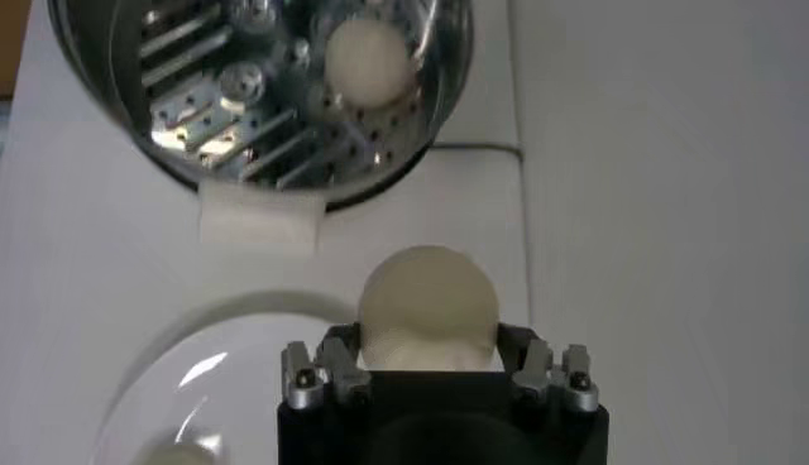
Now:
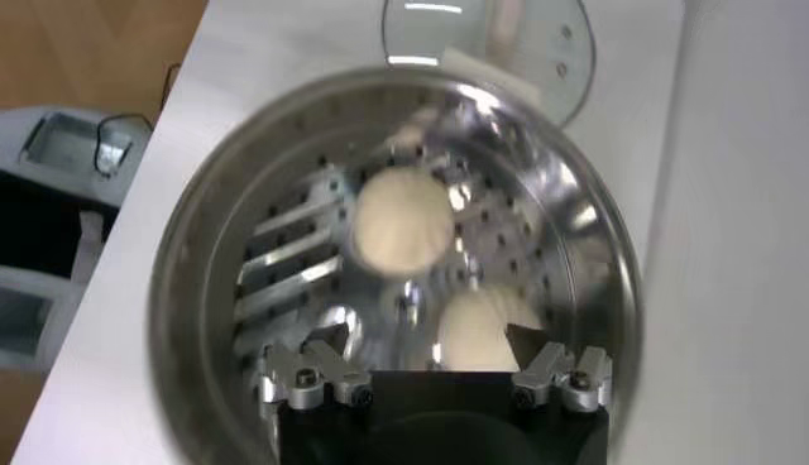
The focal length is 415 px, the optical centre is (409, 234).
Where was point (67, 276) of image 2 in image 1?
out of view
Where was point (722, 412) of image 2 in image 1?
[595, 174]
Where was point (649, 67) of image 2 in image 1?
out of view
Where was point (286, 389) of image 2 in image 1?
on the gripper
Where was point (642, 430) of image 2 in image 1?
[536, 198]
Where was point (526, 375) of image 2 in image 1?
on the gripper
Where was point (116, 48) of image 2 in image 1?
out of view
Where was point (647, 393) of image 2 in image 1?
[533, 168]
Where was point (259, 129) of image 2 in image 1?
out of view
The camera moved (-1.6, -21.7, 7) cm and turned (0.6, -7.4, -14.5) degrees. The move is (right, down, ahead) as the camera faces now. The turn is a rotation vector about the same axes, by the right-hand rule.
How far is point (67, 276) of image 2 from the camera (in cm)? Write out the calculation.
Match in image 1: out of view, so can't triangulate
Depth ≈ 83.7 cm
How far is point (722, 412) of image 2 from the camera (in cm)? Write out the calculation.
Match in image 1: (595, 174)
Lens distortion: small
Corrected for the turn = (595, 174) rotated by (-0.6, 7.4, 14.5) degrees = (673, 233)
Disparity in y = 233 − 412 = -179 px
Pixels from centre = 233 − 234 = -1 px
Depth = (focal length × move down − pixels from centre × move ahead) / disparity = (415 × (-21.7) − (-1) × 7) / (-179) = (-9005.5 − (-7)) / (-179) = -8998.5 / (-179) = 50.3 cm
